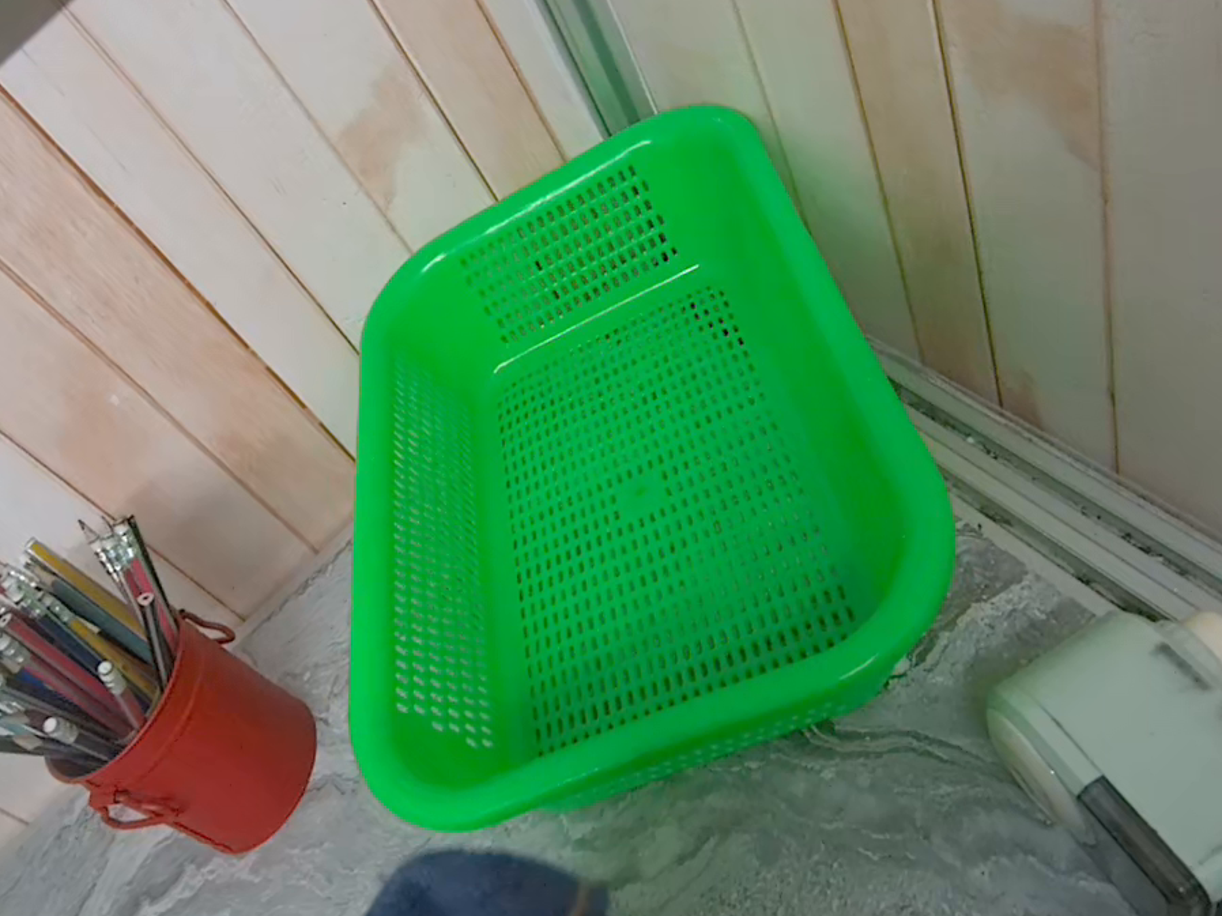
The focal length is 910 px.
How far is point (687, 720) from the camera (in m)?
0.343
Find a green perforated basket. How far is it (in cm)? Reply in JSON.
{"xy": [655, 511], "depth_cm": 51.9}
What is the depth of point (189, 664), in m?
0.482
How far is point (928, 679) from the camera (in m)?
0.398
